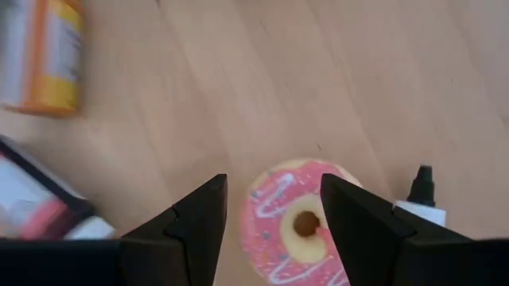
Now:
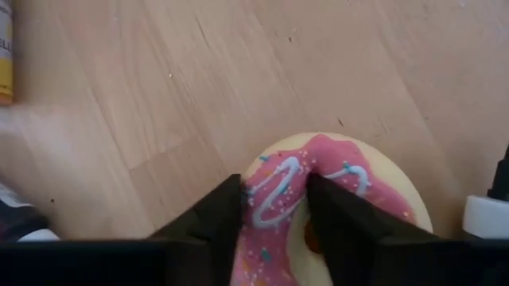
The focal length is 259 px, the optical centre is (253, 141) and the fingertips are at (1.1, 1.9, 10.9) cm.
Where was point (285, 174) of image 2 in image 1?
[282, 184]
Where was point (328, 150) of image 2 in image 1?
[317, 170]
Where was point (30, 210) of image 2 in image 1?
[85, 202]
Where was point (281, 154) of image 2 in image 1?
[282, 171]
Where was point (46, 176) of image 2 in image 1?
[95, 175]
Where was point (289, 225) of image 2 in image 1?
[282, 217]
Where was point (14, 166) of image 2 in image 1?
[68, 165]
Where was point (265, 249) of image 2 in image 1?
[266, 232]
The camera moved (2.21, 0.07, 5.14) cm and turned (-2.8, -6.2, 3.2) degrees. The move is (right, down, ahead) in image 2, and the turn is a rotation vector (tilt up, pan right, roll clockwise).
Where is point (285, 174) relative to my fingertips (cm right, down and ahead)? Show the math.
Match in image 1: (282, 184)
Lens distortion: small
With the camera's turn undone = (282, 184) rotated by (2.8, 6.2, -3.2) degrees = (313, 169)
Disparity in x = 313 - 285 = 28 px
Pixels from centre = 313 - 253 = 60 px
Depth = (focal length · move right - pixels from centre · move ahead) / disparity = (259 · 2.21 - 60 · 5.14) / 28 = (572.39 - 308.4) / 28 = 263.99 / 28 = 9.4 cm
Right of the camera = (x - centre x) · depth / focal length = (285 - 253) · 9.4 / 259 = 1.2 cm
Down from the camera = (y - centre y) · depth / focal length = (174 - 141) · 9.4 / 259 = 1.2 cm
From the fingertips = (right, down, depth) - fingertips = (1.2, 1.2, 9.4) - (1.1, 1.9, 10.9) = (0.1, -0.7, -1.5) cm
Would the fingertips close on that exact spot? maybe
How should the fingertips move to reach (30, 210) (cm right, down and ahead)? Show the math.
Match in image 1: (85, 202)
Lens distortion: small
With the camera's turn undone = (85, 202) rotated by (2.8, 6.2, -3.2) degrees = (127, 193)
Disparity in x = 127 - 30 = 97 px
Pixels from centre = 127 - 253 = -126 px
Depth = (focal length · move right - pixels from centre · move ahead) / disparity = (259 · 2.21 - (-126) · 5.14) / 97 = (572.39 - (-647.64)) / 97 = 1220.03 / 97 = 12.6 cm
Right of the camera ≈ -11.0 cm
Down from the camera ≈ 3.4 cm
From the fingertips = (right, down, depth) - fingertips = (-11.0, 3.4, 12.6) - (1.1, 1.9, 10.9) = (-12.1, 1.5, 1.7) cm
Would the fingertips close on that exact spot? no
